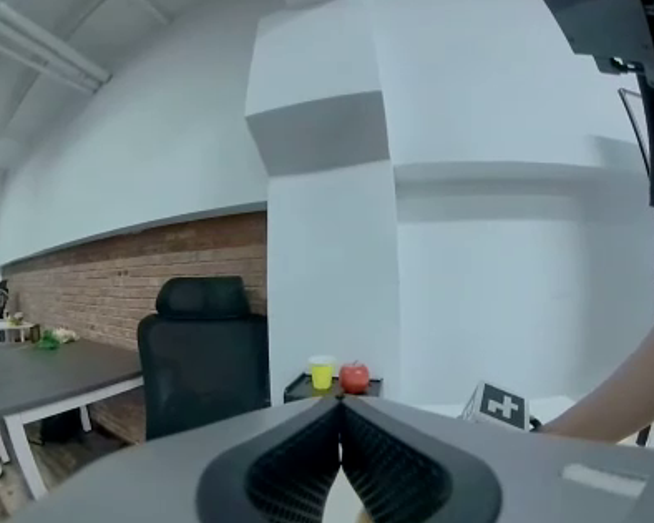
### Work out whether the spot at pixel 517,229 or the spot at pixel 122,256 is the more distant one.
spot at pixel 122,256

### What distance is the spot at pixel 422,387 from the camera at? Answer in inches. Digits only.
31.3

### Can you tell if the spot at pixel 518,366 is more than 60 in away from the camera? Answer yes or no.
no

### How far is the spot at pixel 422,387 to the spot at pixel 166,344? Answer in inches. Digits only.
36.7

### how far away is the spot at pixel 405,140 from the camera in this shot
Answer in inches. Digits only.
28.8

### Range to the spot at pixel 389,63? Answer in inches. Digits only.
30.6

### Looking at this photo, what's the depth of the spot at pixel 166,344? Answer in inches. Digits only.
31.4

### Estimate, in the real 3D scene, the distance from the spot at pixel 122,256 to the spot at pixel 389,63. Answer in inches. Digits only.
66.4

